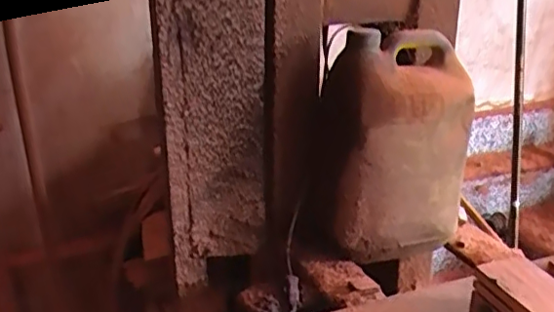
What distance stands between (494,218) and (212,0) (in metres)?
1.137

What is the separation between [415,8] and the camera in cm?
80.7

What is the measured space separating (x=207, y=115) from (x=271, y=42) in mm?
122

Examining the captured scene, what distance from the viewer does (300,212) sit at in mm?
793

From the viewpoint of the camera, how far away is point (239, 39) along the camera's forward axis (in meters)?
0.708

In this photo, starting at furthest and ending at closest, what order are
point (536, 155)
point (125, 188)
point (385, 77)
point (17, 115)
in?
point (536, 155) → point (125, 188) → point (17, 115) → point (385, 77)

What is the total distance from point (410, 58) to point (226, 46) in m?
0.255

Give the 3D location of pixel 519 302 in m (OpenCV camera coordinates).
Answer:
(0.207, 0.125, 0.505)

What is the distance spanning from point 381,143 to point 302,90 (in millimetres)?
138

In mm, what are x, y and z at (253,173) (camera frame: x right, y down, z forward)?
(-31, 22, 765)

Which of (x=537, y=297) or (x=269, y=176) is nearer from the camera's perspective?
(x=537, y=297)

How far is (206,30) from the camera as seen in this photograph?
0.700 meters

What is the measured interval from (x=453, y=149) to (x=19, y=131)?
0.802m

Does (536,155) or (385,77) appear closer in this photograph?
(385,77)

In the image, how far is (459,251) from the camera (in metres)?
0.800

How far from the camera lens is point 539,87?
180.2cm

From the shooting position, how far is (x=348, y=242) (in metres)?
0.738

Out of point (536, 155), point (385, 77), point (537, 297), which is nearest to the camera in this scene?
point (537, 297)

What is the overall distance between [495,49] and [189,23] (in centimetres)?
122.4

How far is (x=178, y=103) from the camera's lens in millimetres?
724

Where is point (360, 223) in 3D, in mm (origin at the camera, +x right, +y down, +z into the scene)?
(103, 84, 731)

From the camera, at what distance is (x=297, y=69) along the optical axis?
76.7cm

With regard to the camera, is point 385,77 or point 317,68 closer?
point 385,77
